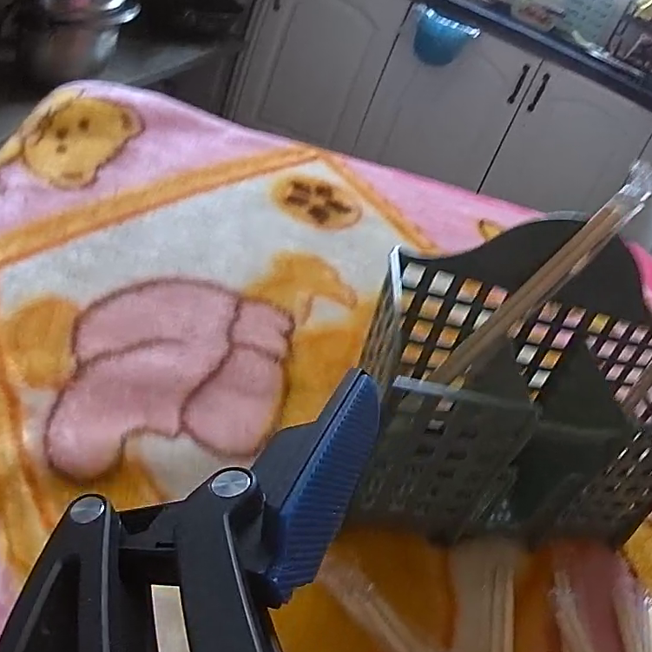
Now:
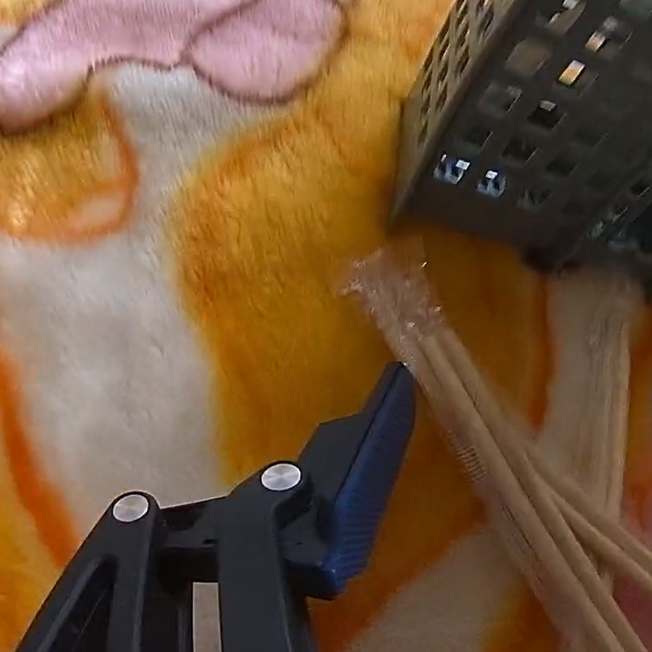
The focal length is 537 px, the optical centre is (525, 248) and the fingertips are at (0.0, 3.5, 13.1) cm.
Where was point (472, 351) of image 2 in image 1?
[396, 607]
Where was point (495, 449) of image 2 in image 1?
out of view
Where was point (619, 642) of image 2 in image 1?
out of view
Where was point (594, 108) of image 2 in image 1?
[454, 440]
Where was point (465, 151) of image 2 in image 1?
[377, 474]
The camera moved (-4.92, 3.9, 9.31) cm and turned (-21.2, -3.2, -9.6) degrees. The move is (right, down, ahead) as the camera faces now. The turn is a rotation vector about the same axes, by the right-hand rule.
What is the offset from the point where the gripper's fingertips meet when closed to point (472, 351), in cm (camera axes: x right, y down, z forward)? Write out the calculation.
In image 1: (396, 607)
Lens distortion: too large to triangulate
Estimated depth ≈ 15.3 cm
Right of the camera = (x - centre x) · depth / focal length = (472 - 525) · 15.3 / 537 = -1.5 cm
Down from the camera = (y - centre y) · depth / focal length = (351 - 248) · 15.3 / 537 = 2.9 cm
Offset = (right, down, depth) - fingertips = (-1.5, 2.9, 15.3) - (0.0, 3.5, 13.1) = (-1.5, -0.6, 2.2) cm
Between the fingers? no
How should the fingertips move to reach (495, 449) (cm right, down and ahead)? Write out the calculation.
In image 1: out of view, so can't triangulate
Estimated depth ≈ 13.2 cm
Right of the camera ≈ -0.8 cm
Down from the camera ≈ 5.2 cm
Offset = (right, down, depth) - fingertips = (-0.8, 5.2, 13.2) - (0.0, 3.5, 13.1) = (-0.8, 1.7, 0.1) cm
Between the fingers? maybe
